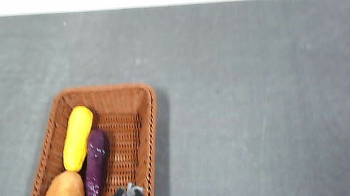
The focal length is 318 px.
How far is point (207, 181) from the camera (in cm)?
54.7
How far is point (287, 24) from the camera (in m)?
0.710
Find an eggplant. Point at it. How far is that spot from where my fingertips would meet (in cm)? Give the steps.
Where the fingertips would meet: pixel (131, 194), depth ≈ 13.4 cm
Eggplant: pixel (94, 166), depth ≈ 53.3 cm
Forward = object depth − fingertip depth = 53.3 − 13.4 = 39.9 cm
Right of the fingertips ≈ -6.2 cm
Down from the fingertips ≈ 3.0 cm
Total distance = √(forward² + right² + down²) = √(39.9² + (-6.2)² + 3.0²) = 40.5 cm
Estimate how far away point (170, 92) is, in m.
0.656
